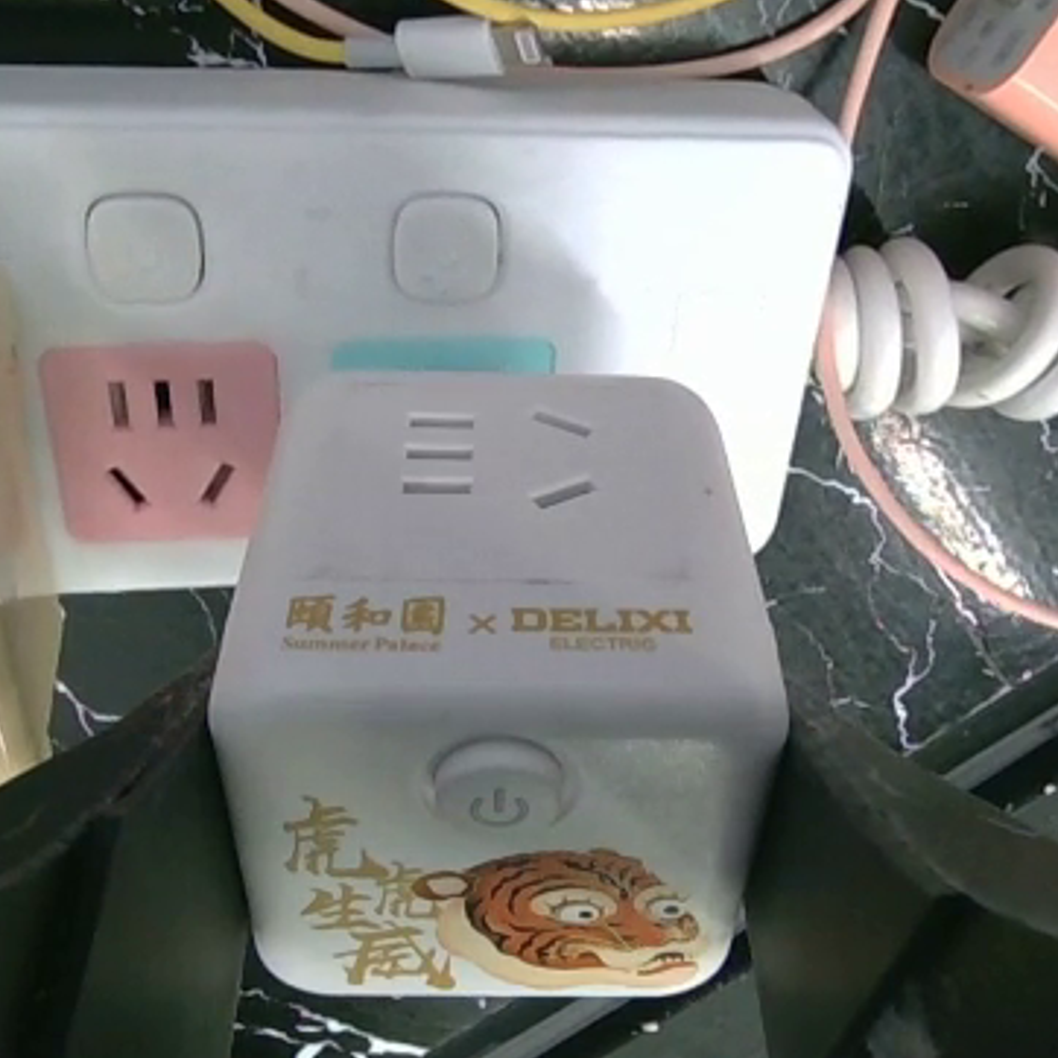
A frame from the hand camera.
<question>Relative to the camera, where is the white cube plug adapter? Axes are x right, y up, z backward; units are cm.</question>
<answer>(-0.3, -1.6, -10.5)</answer>
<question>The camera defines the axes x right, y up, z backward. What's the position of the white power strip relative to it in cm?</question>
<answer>(0.4, 4.6, -16.1)</answer>
